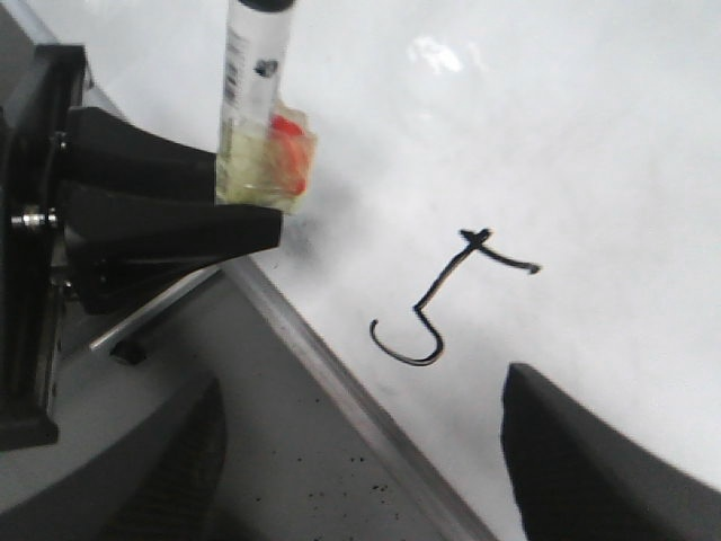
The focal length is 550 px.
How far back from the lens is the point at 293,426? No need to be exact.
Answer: Around 119 cm
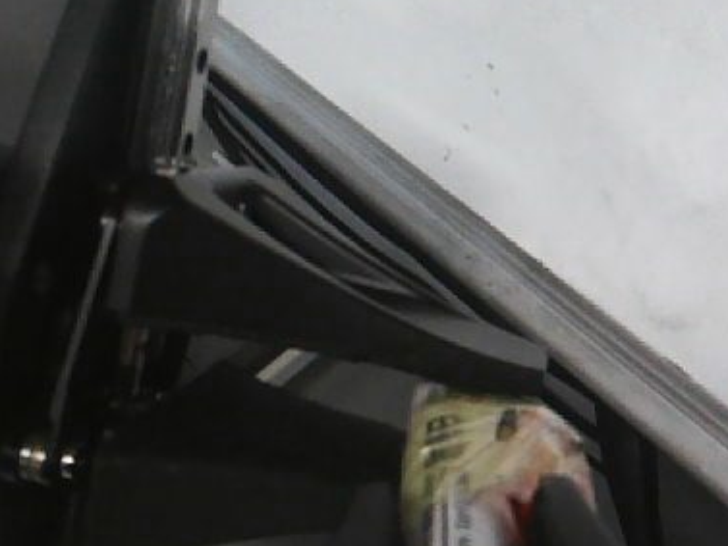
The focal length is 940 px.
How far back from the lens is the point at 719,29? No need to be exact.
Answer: Around 22 cm
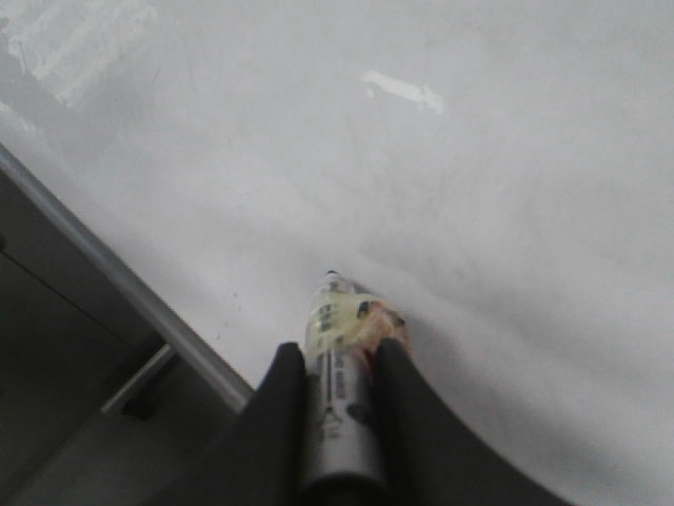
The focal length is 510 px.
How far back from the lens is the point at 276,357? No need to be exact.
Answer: Around 11 cm
